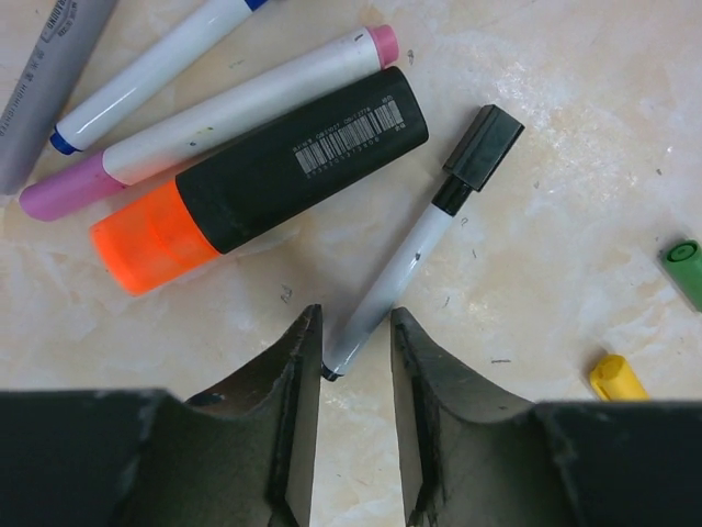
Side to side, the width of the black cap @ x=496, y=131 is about 1.2 cm.
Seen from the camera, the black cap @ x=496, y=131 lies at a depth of 12.4 cm.
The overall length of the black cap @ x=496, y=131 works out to 3.3 cm.
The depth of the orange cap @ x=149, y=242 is 12.7 cm.
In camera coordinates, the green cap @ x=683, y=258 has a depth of 14.2 cm.
